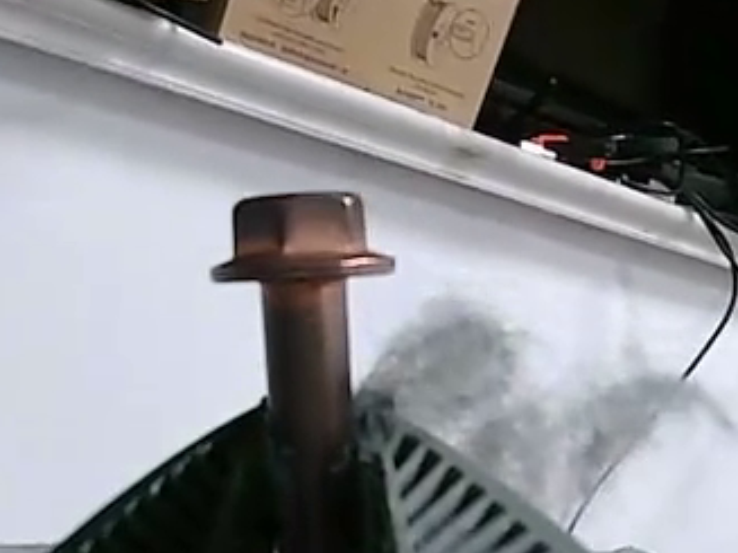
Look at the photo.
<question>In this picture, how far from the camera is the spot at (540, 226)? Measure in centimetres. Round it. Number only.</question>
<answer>63</answer>
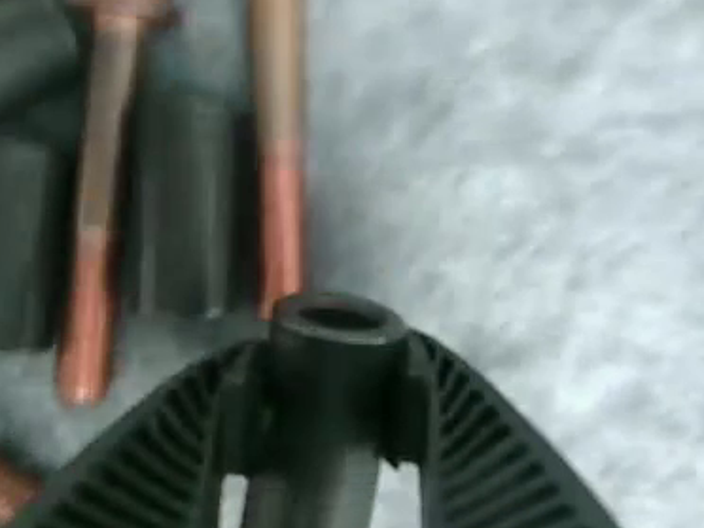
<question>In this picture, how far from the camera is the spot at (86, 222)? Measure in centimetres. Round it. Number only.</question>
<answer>14</answer>
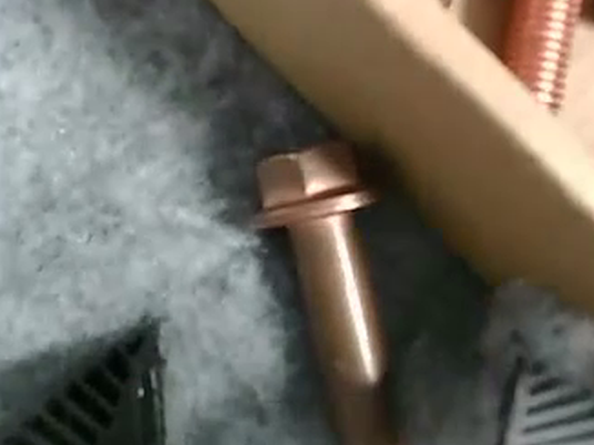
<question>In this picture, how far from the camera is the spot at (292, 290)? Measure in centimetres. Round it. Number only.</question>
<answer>12</answer>
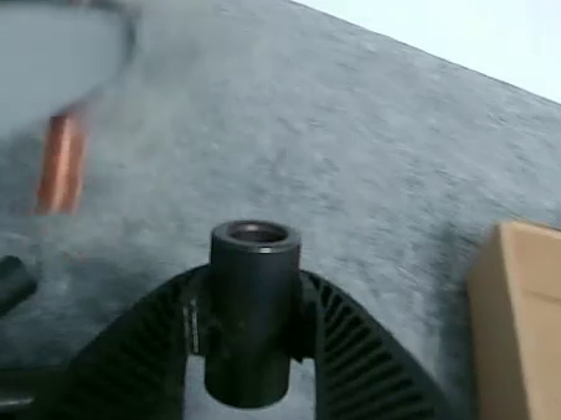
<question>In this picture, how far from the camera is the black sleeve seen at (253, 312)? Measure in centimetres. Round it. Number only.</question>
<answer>11</answer>
